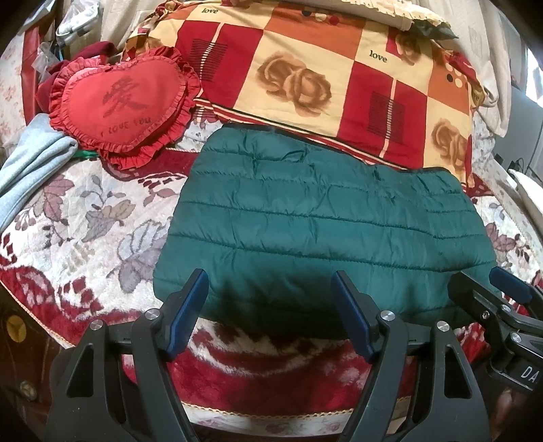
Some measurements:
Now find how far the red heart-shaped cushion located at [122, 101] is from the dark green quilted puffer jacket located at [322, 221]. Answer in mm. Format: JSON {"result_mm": 534}
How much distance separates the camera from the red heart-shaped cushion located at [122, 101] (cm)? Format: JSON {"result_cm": 35.7}
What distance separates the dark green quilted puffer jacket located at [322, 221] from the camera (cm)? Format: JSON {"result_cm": 18.5}
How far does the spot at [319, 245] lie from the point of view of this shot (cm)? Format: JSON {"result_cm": 17.2}
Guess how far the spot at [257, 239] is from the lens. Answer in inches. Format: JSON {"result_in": 7.1}
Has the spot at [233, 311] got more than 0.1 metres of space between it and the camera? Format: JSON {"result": true}
